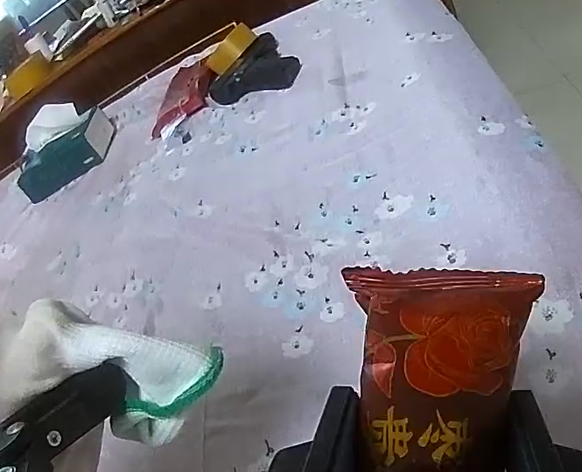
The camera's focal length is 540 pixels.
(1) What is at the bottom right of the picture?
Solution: It is a shiny dark red packet with a flower design and yellow characters.
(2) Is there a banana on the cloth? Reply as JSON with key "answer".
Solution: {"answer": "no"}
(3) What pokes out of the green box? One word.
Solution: Tissue
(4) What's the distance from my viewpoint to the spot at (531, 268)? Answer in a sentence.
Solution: It's roughly 28.0 cm from the lens.
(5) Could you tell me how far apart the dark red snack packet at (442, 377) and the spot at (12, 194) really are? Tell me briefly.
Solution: About 93.0 cm, straight-line.
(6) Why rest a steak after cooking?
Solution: To keep its juices in
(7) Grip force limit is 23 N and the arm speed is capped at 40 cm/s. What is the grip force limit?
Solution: 23 N
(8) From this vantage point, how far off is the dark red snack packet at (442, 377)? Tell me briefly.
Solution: Looks like 10.2 cm.
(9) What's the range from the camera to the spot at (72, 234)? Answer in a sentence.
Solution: Its depth is about 61.6 cm.
